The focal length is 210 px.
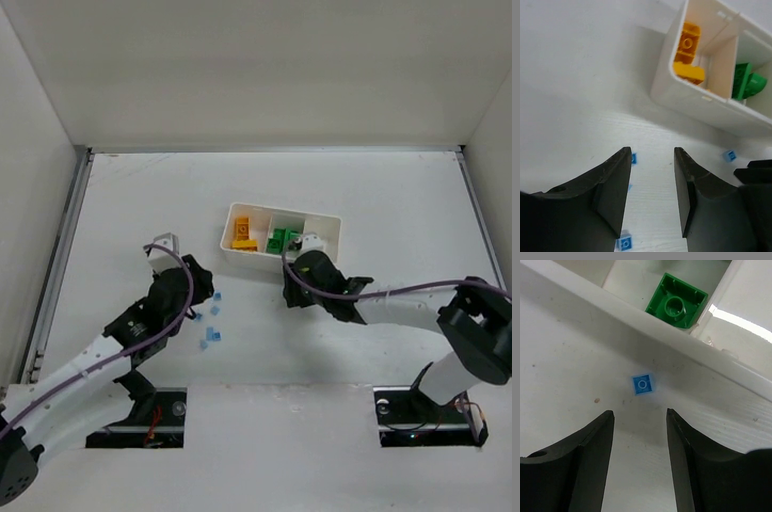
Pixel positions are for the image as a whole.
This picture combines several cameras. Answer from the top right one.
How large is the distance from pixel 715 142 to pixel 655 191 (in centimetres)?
12.9

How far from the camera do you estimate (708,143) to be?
32.5cm

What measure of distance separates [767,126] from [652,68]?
0.615 feet

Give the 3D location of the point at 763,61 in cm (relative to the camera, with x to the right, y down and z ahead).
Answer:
(20.1, -11.2, 33.6)

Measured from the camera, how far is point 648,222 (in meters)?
0.268

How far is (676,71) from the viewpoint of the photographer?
28.9cm

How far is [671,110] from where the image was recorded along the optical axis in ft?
1.029

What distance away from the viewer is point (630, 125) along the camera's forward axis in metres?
0.286

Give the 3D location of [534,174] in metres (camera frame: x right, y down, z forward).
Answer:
(-0.123, 0.054, 0.236)

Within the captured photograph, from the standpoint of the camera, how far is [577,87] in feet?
0.892

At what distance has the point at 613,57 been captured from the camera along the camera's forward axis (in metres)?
0.298

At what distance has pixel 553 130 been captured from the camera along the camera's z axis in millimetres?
252

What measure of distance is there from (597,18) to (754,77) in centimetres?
25.7

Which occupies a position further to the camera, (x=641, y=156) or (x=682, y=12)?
(x=641, y=156)

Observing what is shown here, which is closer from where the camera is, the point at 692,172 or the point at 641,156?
the point at 692,172

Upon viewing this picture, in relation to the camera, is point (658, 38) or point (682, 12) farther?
point (658, 38)

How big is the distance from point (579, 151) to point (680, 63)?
0.597 feet
